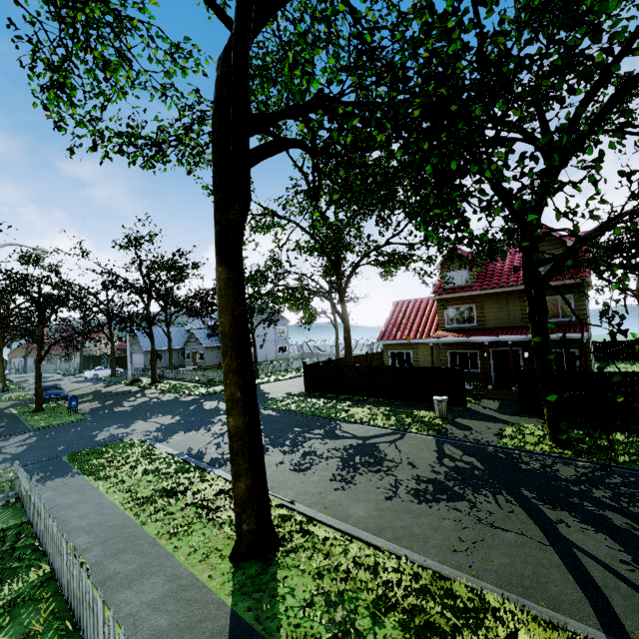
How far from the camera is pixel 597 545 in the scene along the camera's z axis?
6.23 m

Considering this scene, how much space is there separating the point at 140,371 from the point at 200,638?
4542 cm

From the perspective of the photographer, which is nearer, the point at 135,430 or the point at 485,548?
the point at 485,548

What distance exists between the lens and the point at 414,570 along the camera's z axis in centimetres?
591

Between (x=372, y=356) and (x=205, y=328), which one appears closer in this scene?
(x=372, y=356)

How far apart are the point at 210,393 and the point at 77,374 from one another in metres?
40.1

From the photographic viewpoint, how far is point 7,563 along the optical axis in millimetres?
6543

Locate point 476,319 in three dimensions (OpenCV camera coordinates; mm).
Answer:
(10190, 32, 20703)

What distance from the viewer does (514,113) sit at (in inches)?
210

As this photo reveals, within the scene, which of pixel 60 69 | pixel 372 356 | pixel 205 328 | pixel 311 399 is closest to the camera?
pixel 60 69

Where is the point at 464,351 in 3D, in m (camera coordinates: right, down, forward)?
(9.66, 2.16, 21.23)

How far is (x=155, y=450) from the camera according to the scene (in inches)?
520

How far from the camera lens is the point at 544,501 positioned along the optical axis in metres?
7.84

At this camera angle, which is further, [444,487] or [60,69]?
[60,69]

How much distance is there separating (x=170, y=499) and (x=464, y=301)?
19.5m

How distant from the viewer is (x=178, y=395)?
26266 mm

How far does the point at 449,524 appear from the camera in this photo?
7.18m

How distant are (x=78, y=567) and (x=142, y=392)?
2728 centimetres

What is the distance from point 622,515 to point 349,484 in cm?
627

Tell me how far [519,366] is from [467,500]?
9073 mm

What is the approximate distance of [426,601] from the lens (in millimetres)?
5180

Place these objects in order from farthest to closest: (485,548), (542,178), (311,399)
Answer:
(311,399), (485,548), (542,178)

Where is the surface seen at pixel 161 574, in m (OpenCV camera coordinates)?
(-2.98, 4.80, 6.01)
